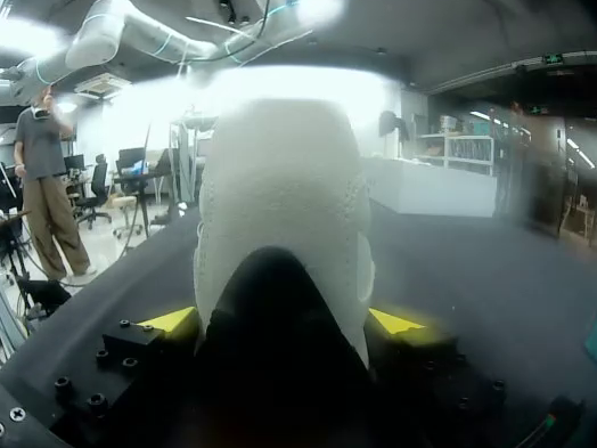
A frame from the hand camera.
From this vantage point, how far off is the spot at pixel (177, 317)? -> 8.9 centimetres
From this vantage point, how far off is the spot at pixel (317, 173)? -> 7.2 centimetres
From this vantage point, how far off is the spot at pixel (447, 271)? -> 20.0 centimetres
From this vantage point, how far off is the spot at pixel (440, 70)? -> 338.0 centimetres
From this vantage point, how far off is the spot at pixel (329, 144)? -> 7.3 centimetres
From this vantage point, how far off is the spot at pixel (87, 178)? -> 316.8 centimetres
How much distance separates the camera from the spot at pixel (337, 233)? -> 7.7 centimetres
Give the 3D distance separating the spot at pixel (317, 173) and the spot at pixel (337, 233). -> 2.0 centimetres
